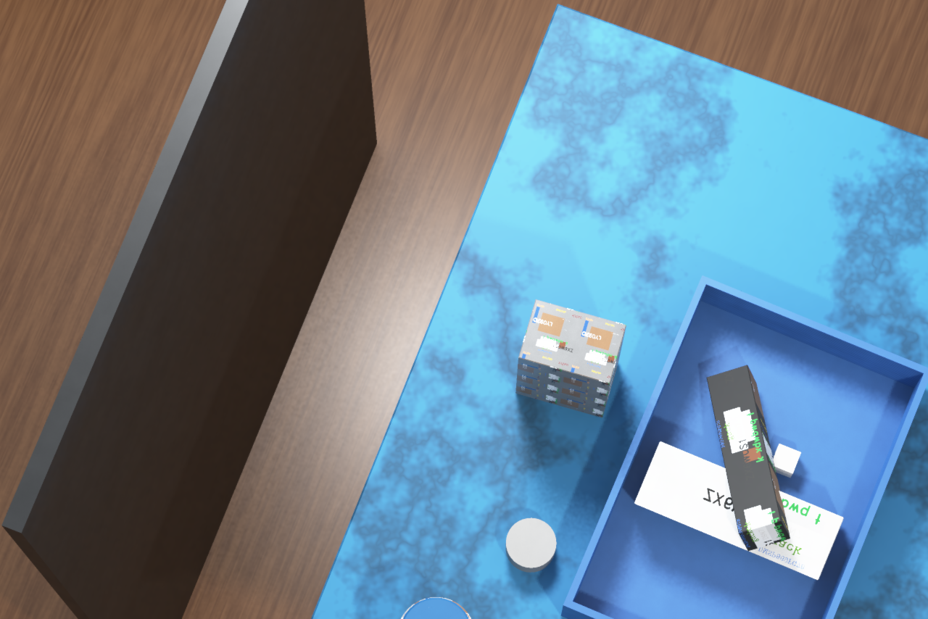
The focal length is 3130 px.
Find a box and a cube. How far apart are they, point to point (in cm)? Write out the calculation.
Box: at (569, 358), depth ≈ 317.8 cm
Cube: at (785, 460), depth ≈ 329.6 cm
Gap across the image ≈ 25.6 cm
Depth gap = 329.6 − 317.8 = 11.8 cm
Total distance = √(gap across the image² + depth gap²) = √(25.6² + 11.8²) = 28.2 cm
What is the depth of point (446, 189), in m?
4.27
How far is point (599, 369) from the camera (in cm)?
317.5
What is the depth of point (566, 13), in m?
3.44
